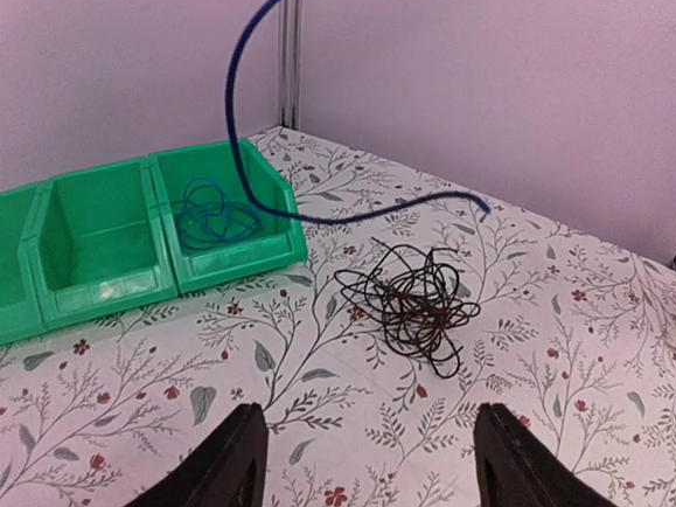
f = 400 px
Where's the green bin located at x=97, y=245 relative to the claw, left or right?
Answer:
Left.
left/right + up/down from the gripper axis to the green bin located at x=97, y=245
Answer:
Left 30.1 centimetres; down 9.5 centimetres.
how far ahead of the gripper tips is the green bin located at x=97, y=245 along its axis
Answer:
25.8 centimetres.
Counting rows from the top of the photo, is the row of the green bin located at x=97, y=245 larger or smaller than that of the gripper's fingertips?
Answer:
Smaller.
